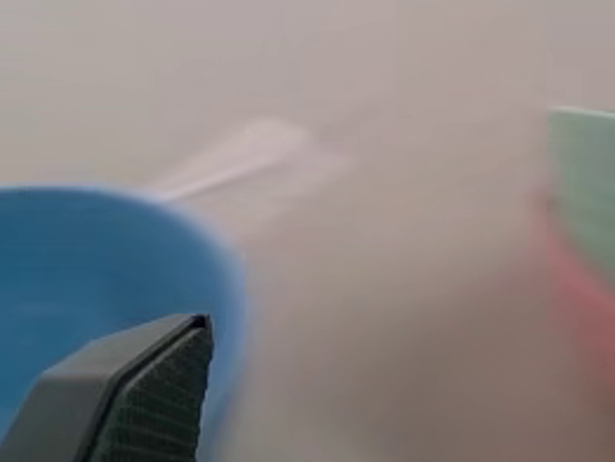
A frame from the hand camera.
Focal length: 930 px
1. Give me the direct distance from the spot at pixel [373, 185] to the spot at pixel [81, 366]. Give it in cm.
29.2 centimetres
2. Looking at this photo, what's the depth of the spot at pixel [373, 185]? Give it in cm.
37.0 centimetres
3. Looking at this photo, what's the depth of the spot at pixel [361, 434]? Give it in cm.
25.8 centimetres
4. Need depth of the spot at pixel [81, 366] from the camera. Give it in cm.
8.4 centimetres
5. Distance, the spot at pixel [418, 126] to the spot at pixel [371, 434]? Give it in cm.
18.3 centimetres
